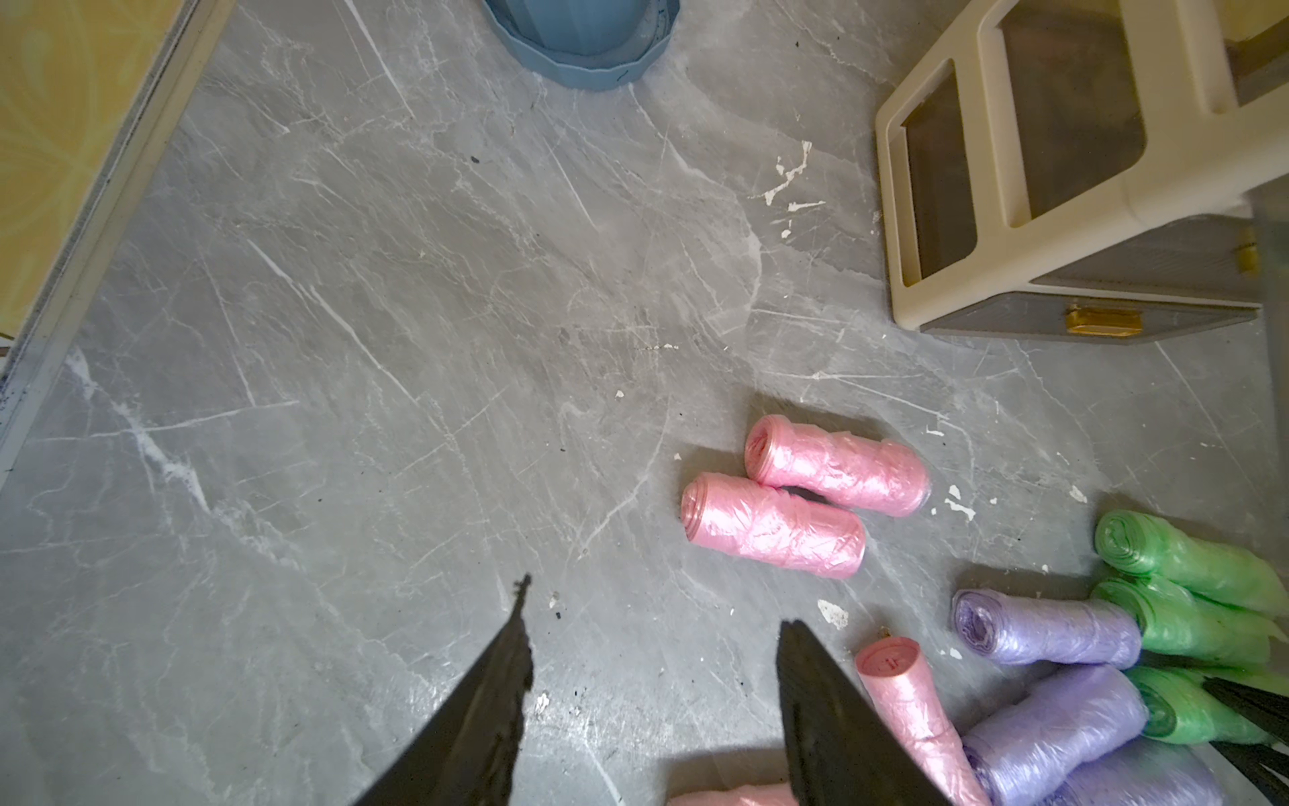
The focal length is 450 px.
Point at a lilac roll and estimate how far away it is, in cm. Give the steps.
Position in the image: (1018, 631)
Edges: (953, 623), (1141, 640)
Size in the image = sqrt((1141 - 953)^2 + (640 - 623)^2) = 189 px
Actual size: about 11.1 cm
Depth = focal length * actual size / size in the image = 450 * 11.1 / 189 = 26.4 cm
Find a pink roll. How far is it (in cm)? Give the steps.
Position in the image: (866, 474)
Edges: (746, 445), (929, 488)
Size in the image = sqrt((929 - 746)^2 + (488 - 445)^2) = 188 px
Actual size: about 10.6 cm
Depth = focal length * actual size / size in the image = 450 * 10.6 / 188 = 25.4 cm
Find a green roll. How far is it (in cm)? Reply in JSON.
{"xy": [1143, 544], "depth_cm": 28.9}
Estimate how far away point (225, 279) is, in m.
0.244
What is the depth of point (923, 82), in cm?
29.2
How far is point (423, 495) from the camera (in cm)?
24.5
